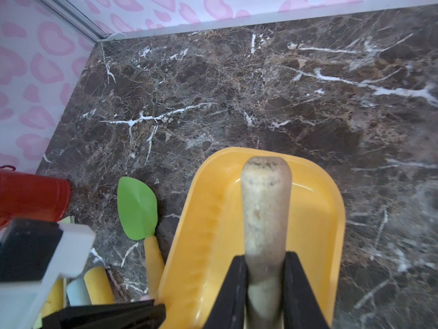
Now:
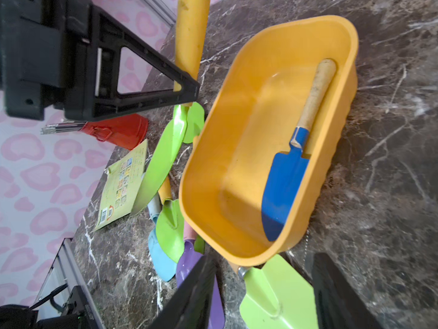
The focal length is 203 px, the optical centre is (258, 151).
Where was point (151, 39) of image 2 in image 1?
[66, 59]
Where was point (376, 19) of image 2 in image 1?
[354, 138]
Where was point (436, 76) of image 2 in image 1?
[414, 230]
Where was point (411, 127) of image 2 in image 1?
[395, 283]
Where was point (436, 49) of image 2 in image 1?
[413, 197]
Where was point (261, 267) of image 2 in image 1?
out of view
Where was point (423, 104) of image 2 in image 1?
[405, 259]
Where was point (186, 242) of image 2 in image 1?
out of view
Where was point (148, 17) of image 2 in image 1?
[57, 30]
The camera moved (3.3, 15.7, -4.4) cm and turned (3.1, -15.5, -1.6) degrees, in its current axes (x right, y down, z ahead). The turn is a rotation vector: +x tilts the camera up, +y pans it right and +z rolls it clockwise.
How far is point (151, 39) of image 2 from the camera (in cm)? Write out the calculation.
Match in image 1: (66, 59)
Lens distortion: small, but non-square pixels can throw off triangulation
Estimated depth: about 69.3 cm
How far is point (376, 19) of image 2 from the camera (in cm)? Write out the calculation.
Match in image 1: (354, 138)
Lens distortion: small, but non-square pixels can throw off triangulation
Estimated depth: about 25.3 cm
